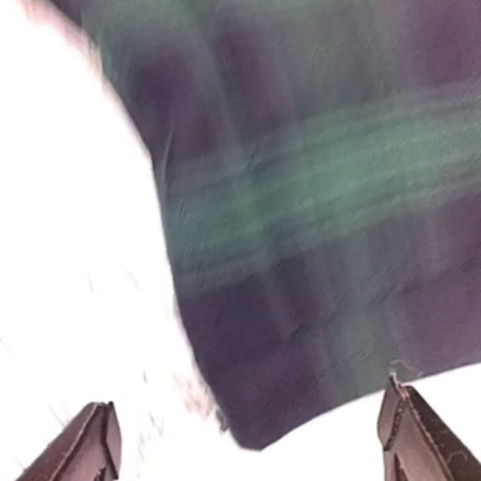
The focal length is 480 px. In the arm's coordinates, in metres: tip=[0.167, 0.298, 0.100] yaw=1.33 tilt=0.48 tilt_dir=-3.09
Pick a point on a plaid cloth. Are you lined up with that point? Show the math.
Plaid cloth: pixel (396, 73)
Spot straight below the gripper: (266, 328)
Error right in the picture ~ 0.048 m
Error up in the picture ~ 0.092 m
Picture right, in the arm's axes = (cos(yaw), sin(yaw)) = (cos(1.33), sin(1.33)) = (0.238, 0.971)
Picture up, in the arm's axes = (-sin(yaw), cos(yaw)) = (-0.971, 0.238)
Move = error right * picture right + error up * picture up = 0.048 * (0.238, 0.971) + 0.092 * (-0.971, 0.238) = (-0.078, 0.069) m
Goal = tip + move = (0.167, 0.298) + (-0.078, 0.069) = (0.089, 0.367) m
Distance to move = sqrt((-0.078)**2 + 0.069**2) = 0.104 m
Lined up (within 0.02 m)? 0.104 >= 0.02, so no
